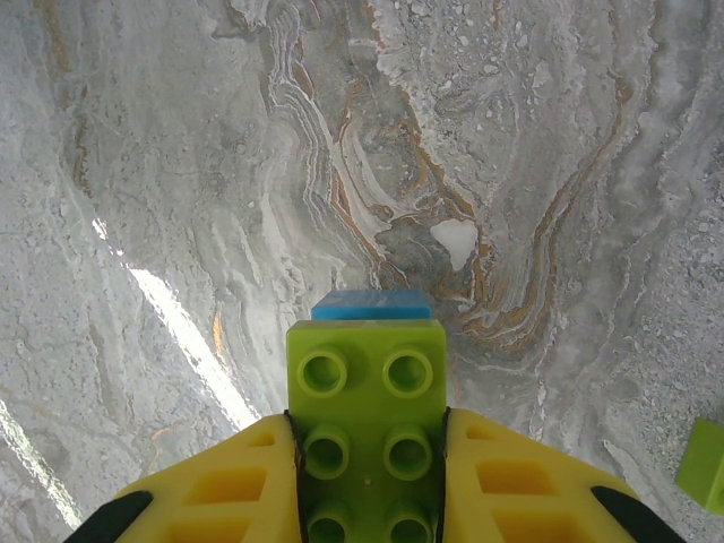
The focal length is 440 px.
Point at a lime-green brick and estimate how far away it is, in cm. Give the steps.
Pixel: (699, 477)
Endpoints: (700, 419), (700, 503)
Size in the image = 503 - 419 = 84 px
Real size ≈ 3.3 cm
Distance = focal length × real size / size in the image = 440 × 3.3 / 84 = 17.3 cm
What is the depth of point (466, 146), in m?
0.185
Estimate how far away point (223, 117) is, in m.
0.189
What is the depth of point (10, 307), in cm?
20.1
